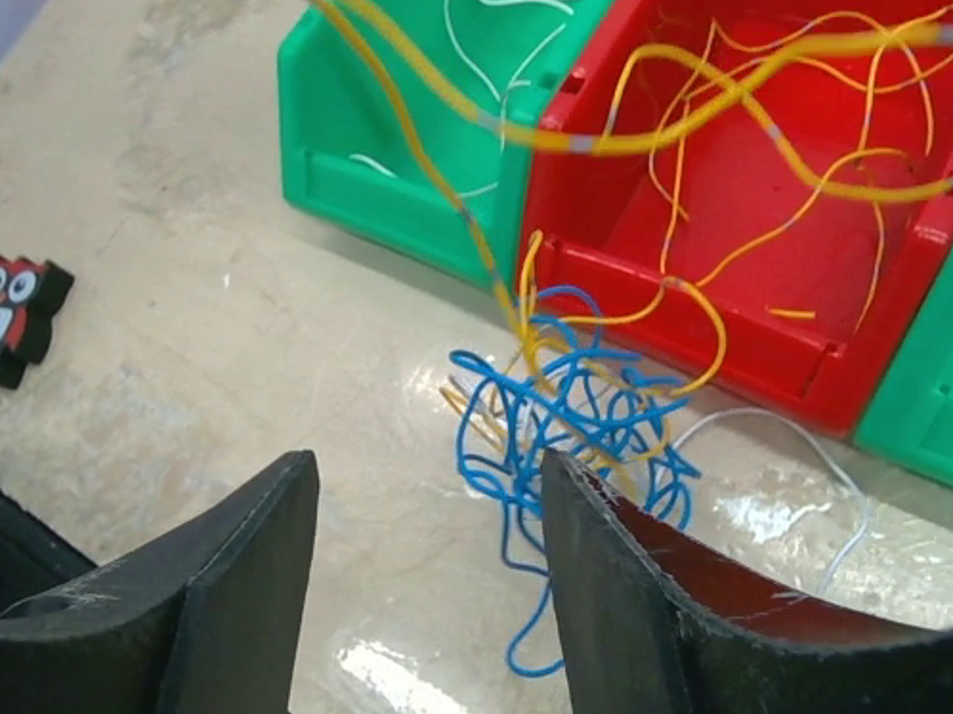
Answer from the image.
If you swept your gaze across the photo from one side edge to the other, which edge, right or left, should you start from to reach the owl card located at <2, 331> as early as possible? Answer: Left.
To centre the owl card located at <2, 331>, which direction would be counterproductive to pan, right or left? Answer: Right.
